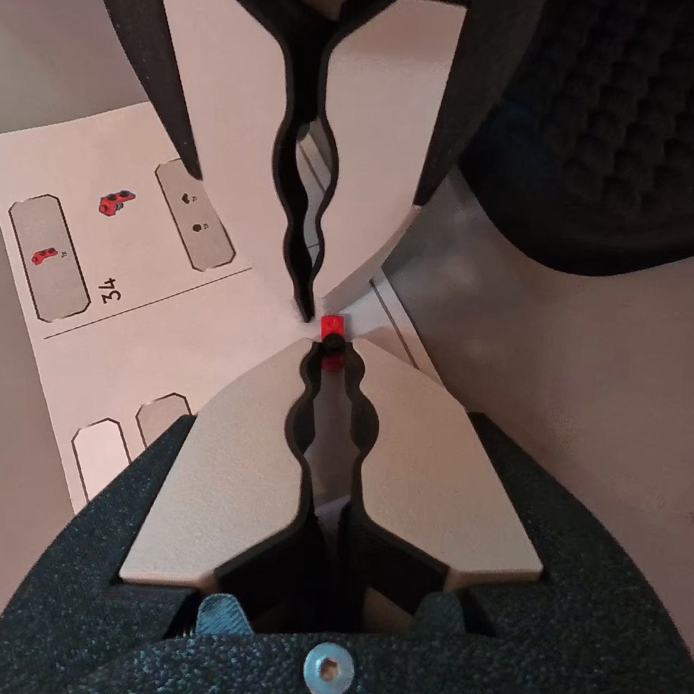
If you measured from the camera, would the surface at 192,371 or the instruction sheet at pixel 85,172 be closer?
surface at 192,371
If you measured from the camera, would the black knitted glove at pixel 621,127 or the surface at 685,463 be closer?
surface at 685,463
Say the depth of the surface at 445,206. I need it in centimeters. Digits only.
18.6
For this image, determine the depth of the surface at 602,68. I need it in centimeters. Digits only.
19.5
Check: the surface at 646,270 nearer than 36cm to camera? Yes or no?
Yes.
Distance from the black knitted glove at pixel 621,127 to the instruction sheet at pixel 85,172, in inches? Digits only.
8.6
